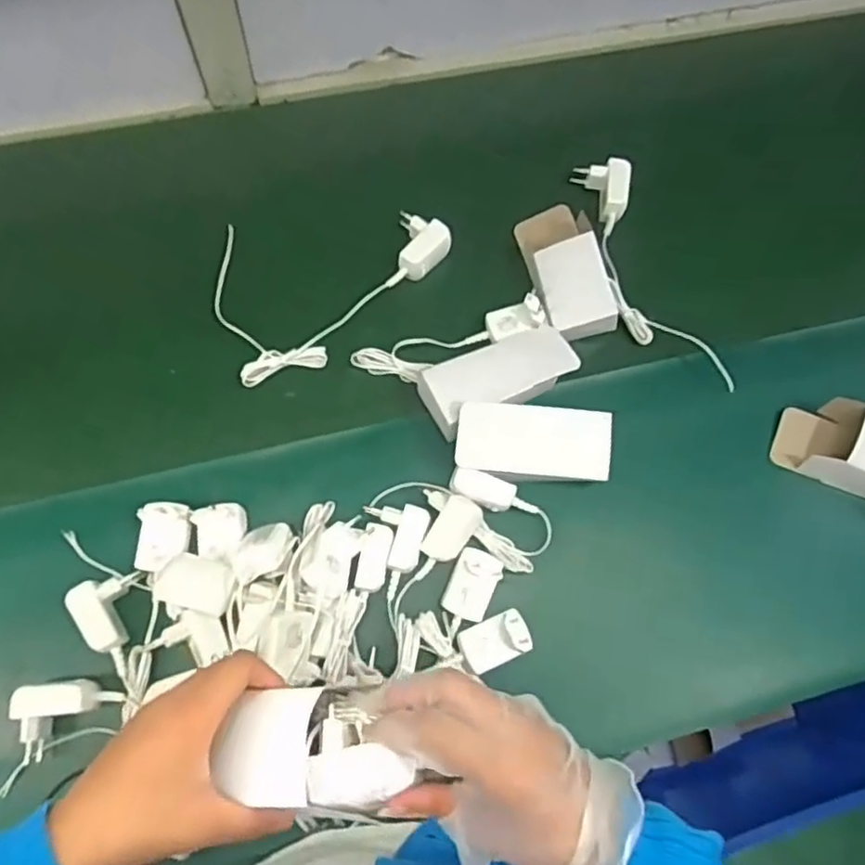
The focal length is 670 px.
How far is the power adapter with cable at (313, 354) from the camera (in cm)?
69.2
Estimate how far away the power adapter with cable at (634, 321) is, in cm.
71.9
